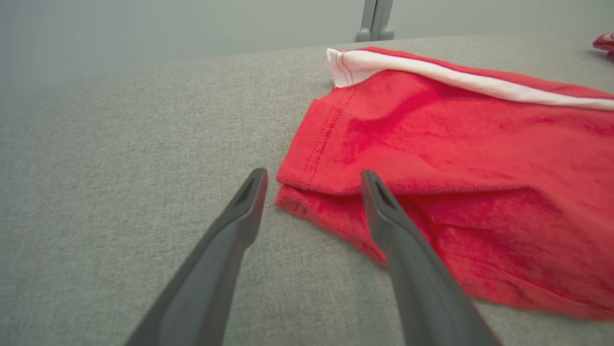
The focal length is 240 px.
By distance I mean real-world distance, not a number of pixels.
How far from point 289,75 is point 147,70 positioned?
0.526 feet

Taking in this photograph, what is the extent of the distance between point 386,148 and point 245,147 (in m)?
0.095

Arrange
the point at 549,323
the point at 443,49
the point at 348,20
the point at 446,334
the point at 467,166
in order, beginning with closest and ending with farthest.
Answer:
the point at 446,334, the point at 549,323, the point at 467,166, the point at 443,49, the point at 348,20

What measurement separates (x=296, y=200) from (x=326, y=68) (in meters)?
0.168

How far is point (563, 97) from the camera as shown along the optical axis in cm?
15.4

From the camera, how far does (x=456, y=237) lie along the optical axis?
0.109 meters

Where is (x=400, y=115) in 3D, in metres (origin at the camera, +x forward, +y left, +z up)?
(0.167, -0.068, 0.037)

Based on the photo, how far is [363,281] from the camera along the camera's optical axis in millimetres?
112

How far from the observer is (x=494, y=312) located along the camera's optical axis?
103mm

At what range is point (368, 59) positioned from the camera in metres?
0.175

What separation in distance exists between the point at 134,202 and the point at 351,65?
0.582 feet

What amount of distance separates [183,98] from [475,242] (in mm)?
234

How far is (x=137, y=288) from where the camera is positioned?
0.111 m

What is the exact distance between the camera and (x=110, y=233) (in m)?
0.128

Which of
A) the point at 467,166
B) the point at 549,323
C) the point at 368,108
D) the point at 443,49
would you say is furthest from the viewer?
the point at 443,49

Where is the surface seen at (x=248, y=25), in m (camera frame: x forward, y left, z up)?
(0.545, 0.135, 0.331)

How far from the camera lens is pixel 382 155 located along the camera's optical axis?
0.135 meters

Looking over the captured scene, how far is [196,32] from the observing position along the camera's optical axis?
1.754 feet

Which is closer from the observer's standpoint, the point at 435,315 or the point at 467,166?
the point at 435,315

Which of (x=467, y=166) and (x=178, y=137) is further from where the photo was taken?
(x=178, y=137)

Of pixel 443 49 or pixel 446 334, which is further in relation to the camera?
pixel 443 49

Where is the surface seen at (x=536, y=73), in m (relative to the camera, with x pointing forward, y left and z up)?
(0.236, -0.243, 0.098)

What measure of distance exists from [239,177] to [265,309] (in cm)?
7.7
